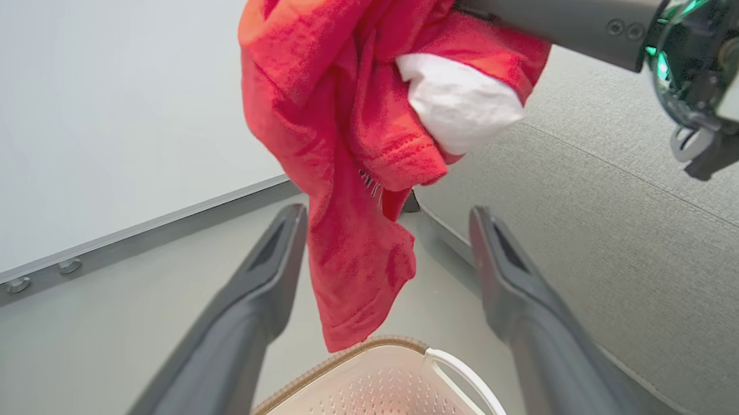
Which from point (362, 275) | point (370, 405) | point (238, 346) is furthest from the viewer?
point (370, 405)

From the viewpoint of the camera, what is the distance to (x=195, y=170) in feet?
2.534

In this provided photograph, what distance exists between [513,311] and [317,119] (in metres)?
0.086

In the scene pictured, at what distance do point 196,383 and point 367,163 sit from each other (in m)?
0.100

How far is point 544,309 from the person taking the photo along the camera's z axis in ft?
0.266

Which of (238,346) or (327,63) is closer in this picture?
(238,346)

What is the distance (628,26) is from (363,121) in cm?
9.0

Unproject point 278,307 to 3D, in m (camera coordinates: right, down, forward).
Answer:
(-0.019, 0.021, 0.086)

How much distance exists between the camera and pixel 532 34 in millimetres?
140

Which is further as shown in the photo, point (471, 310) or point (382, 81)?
point (471, 310)

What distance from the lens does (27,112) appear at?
0.582 m

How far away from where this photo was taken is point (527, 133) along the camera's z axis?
507 millimetres

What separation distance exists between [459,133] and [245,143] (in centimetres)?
71.2

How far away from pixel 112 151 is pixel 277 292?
72.5 cm

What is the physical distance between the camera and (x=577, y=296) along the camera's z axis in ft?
1.617

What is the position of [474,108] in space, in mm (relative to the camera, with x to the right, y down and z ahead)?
(37, -35, 143)

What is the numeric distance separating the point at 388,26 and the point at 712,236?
399 mm

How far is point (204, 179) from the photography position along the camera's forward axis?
79.2 cm

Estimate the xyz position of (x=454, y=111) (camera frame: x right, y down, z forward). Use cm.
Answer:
(3.0, -3.4, 14.4)

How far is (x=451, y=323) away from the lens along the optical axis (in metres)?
0.667

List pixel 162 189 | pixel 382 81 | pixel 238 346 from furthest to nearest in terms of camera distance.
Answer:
pixel 162 189
pixel 382 81
pixel 238 346

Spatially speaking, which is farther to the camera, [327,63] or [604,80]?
[604,80]

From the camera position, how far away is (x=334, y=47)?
0.126 metres
